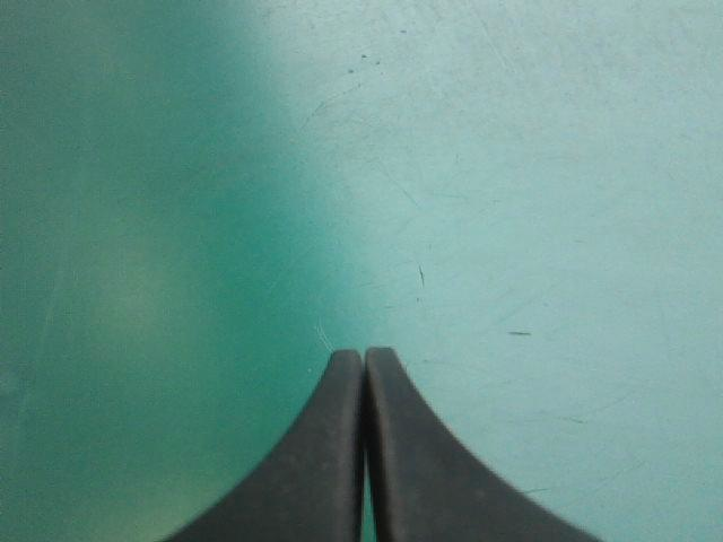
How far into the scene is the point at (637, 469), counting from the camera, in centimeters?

21.6

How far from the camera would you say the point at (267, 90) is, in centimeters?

32.7

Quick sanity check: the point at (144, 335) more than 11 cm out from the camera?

Yes.

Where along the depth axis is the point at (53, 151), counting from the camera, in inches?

12.8

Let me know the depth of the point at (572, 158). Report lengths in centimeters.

28.2

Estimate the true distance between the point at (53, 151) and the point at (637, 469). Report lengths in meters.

0.333

